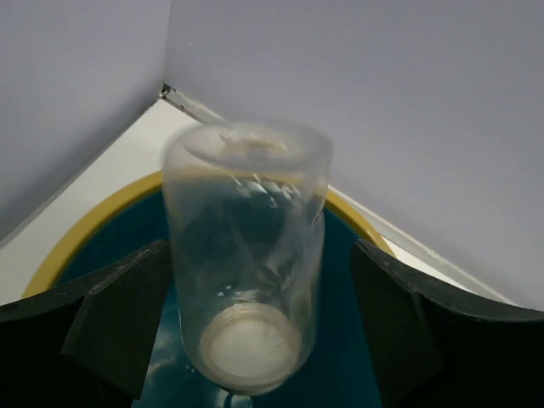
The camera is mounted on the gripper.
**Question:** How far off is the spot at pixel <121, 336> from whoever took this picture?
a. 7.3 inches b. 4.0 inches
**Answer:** b. 4.0 inches

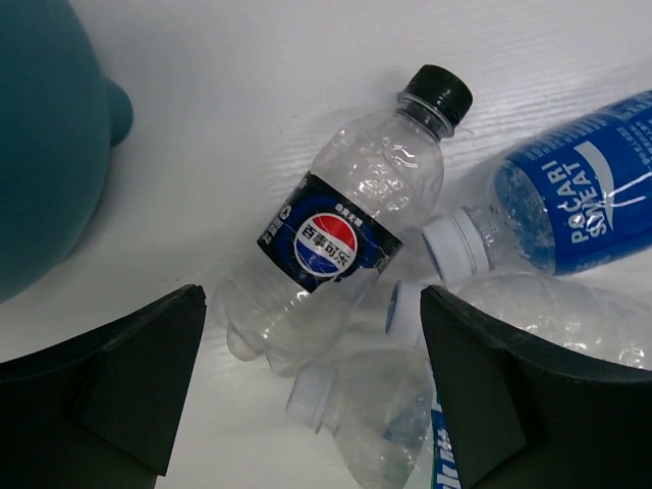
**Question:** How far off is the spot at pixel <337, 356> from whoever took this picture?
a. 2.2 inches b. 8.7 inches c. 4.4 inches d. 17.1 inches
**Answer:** b. 8.7 inches

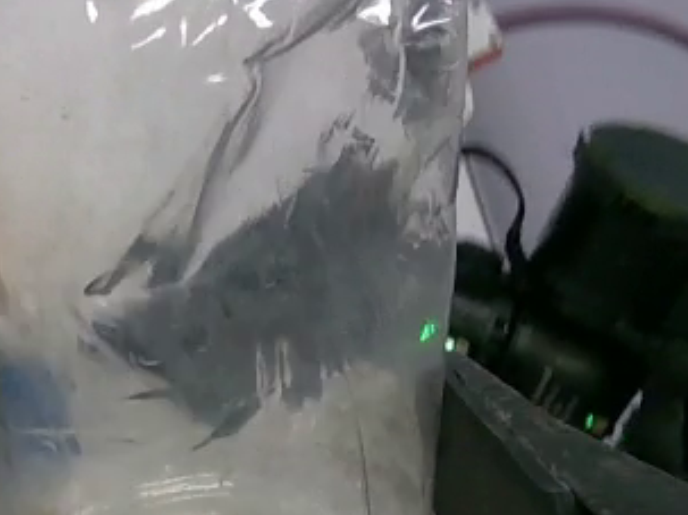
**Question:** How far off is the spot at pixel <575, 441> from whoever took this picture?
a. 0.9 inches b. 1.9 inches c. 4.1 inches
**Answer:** c. 4.1 inches

